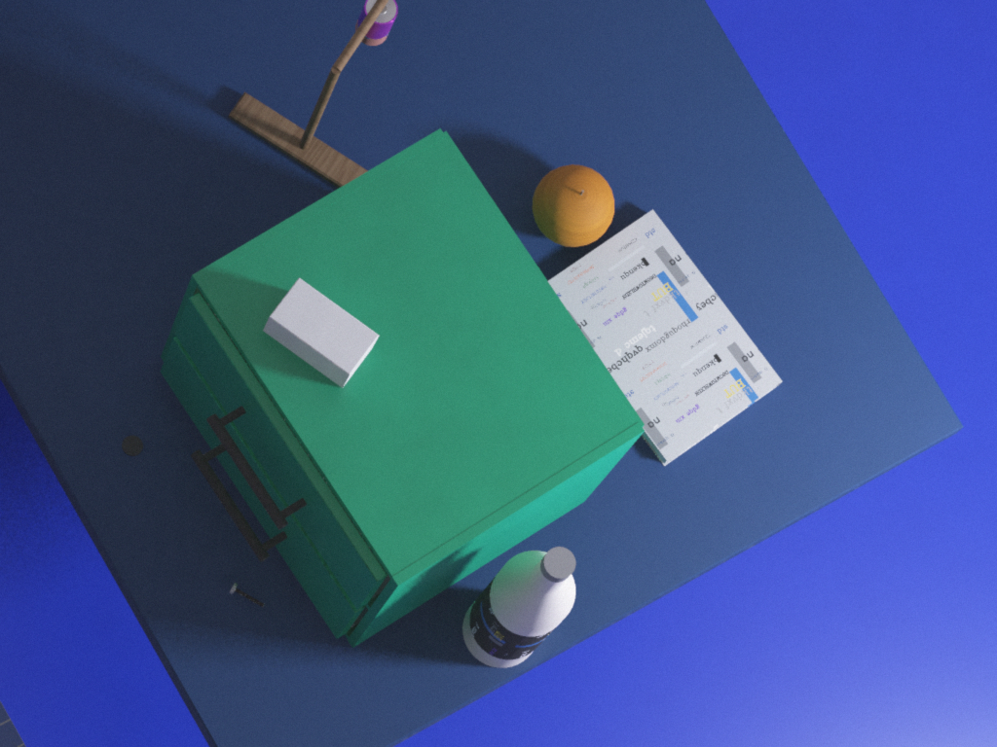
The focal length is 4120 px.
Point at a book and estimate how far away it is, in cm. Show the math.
Location: (664, 336)
Edge pixels: (597, 247), (723, 424)
Size in the image = sqrt((723 - 597)**2 + (424 - 247)**2) = 217 px
Actual size ~ 22.1 cm
Depth = focal length * actual size / size in the image = 4120 * 22.1 / 217 = 419.6 cm
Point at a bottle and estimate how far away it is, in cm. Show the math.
Location: (520, 607)
Edge pixels: (492, 579), (553, 629)
Size in the image = sqrt((553 - 492)**2 + (629 - 579)**2) = 79 px
Actual size ~ 7.4 cm
Depth = focal length * actual size / size in the image = 4120 * 7.4 / 79 = 385.9 cm
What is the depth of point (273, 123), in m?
4.16
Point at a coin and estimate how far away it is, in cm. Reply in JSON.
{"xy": [132, 445], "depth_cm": 405.2}
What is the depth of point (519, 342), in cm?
385.8
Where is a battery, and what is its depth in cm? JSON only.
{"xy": [380, 23], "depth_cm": 398.4}
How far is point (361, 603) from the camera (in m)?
3.87
